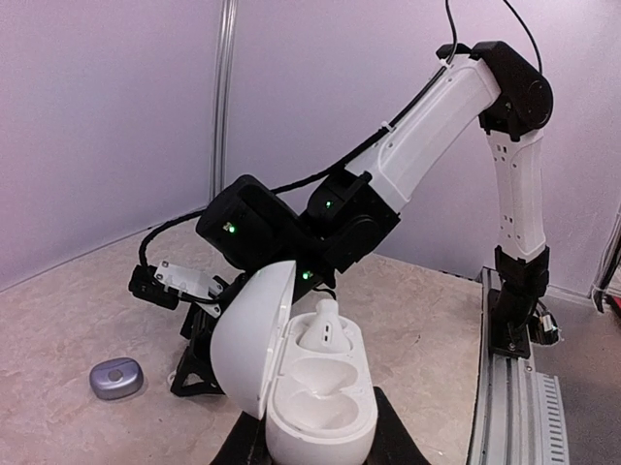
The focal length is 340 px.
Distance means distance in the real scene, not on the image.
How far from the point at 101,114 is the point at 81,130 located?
0.177 ft

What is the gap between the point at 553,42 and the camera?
1.621ft

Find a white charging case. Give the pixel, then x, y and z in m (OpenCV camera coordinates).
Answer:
(325, 412), at (0.003, 0.038, 0.065)

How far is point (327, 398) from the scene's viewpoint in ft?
0.222

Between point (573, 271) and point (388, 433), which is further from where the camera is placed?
point (573, 271)

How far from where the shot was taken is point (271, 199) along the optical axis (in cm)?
29.6

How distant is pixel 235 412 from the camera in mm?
321

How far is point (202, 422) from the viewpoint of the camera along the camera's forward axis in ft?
0.984

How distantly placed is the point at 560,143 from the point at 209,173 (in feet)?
2.883

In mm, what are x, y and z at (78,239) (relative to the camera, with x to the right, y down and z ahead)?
(-476, 14, 589)

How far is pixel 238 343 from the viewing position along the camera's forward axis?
71 mm

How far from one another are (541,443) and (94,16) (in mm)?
960

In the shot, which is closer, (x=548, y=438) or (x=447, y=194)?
(x=548, y=438)

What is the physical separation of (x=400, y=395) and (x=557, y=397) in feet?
0.755

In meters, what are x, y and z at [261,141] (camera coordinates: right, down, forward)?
(-0.130, -0.237, 0.867)

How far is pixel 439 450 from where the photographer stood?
287 mm

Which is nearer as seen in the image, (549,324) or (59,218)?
(549,324)

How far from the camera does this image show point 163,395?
0.323 m
